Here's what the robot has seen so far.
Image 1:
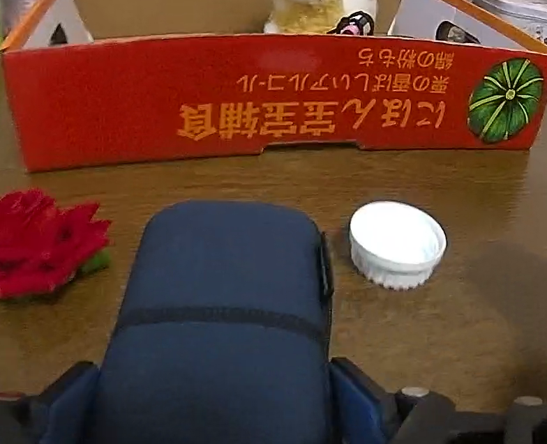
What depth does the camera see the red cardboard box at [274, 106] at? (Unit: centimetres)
26.8 centimeters

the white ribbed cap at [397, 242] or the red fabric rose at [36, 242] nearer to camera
The red fabric rose

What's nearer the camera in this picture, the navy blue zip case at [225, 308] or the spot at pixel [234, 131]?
The navy blue zip case at [225, 308]

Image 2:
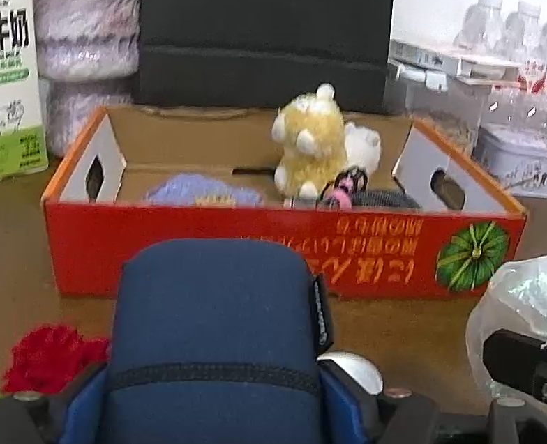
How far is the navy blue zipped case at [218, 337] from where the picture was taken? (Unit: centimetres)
13.8 centimeters

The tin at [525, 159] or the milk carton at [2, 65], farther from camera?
The tin

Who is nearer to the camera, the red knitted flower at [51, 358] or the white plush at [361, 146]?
The red knitted flower

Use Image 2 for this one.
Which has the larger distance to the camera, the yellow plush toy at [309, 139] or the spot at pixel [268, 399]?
The yellow plush toy at [309, 139]

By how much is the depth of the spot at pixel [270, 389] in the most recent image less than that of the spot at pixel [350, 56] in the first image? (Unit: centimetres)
13.2 centimeters

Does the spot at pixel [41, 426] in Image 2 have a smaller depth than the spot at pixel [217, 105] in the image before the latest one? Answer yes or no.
Yes

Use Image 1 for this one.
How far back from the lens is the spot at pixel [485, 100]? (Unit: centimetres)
29.3 centimeters

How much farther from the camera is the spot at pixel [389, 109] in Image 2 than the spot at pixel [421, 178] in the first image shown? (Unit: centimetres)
26.3 centimeters

